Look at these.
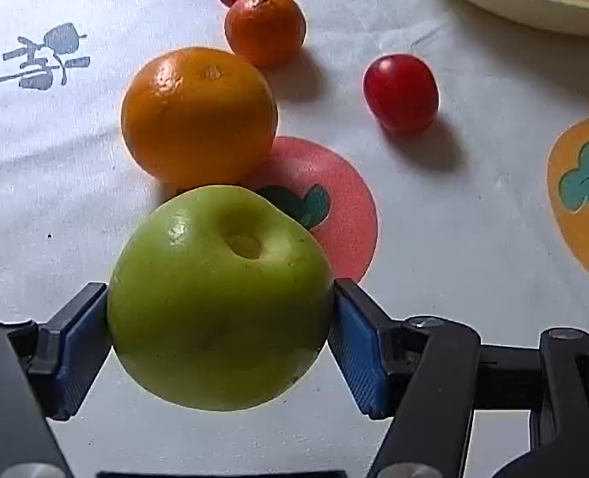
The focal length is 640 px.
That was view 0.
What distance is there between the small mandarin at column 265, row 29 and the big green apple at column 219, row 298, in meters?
0.179
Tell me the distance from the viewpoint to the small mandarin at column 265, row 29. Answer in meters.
0.270
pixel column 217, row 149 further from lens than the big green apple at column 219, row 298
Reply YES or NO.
YES.
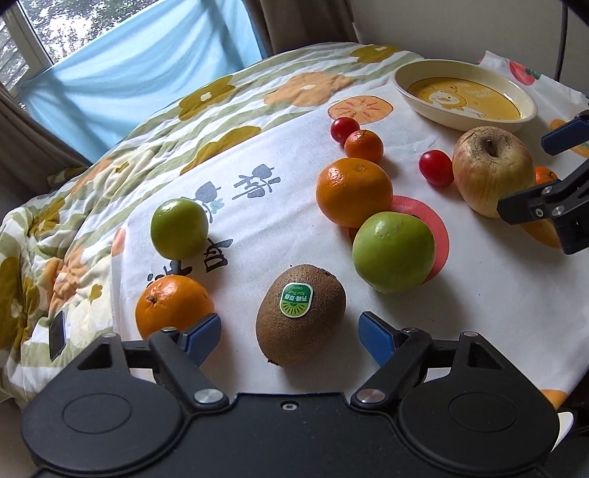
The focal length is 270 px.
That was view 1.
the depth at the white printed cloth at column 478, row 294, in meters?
0.155
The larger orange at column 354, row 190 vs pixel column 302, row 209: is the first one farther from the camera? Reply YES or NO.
NO.
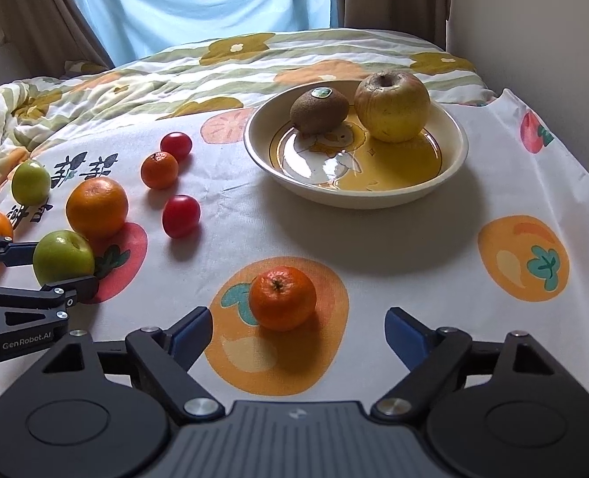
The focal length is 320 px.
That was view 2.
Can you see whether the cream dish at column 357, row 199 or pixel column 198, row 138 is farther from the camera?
pixel column 198, row 138
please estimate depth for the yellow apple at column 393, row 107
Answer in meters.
0.252
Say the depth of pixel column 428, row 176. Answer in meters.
0.259
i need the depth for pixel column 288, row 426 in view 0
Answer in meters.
0.196
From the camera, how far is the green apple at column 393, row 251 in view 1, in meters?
0.144
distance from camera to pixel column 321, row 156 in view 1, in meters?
0.274
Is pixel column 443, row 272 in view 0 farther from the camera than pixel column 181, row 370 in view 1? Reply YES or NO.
YES.
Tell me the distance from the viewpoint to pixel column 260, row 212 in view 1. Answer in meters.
0.252
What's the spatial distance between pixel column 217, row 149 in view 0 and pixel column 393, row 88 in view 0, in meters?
0.077
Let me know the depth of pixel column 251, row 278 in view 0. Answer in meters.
0.125
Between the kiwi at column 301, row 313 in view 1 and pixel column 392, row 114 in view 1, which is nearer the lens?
kiwi at column 301, row 313 in view 1
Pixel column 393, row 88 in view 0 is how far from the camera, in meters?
0.248
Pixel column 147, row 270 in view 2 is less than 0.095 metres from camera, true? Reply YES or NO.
NO.
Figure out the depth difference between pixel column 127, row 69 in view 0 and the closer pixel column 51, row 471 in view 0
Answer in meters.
0.226
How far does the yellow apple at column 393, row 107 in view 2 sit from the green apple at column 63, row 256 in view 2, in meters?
0.285
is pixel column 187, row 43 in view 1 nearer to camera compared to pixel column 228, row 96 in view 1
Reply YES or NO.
NO.
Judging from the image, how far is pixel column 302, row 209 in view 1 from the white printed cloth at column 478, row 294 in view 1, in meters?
0.161
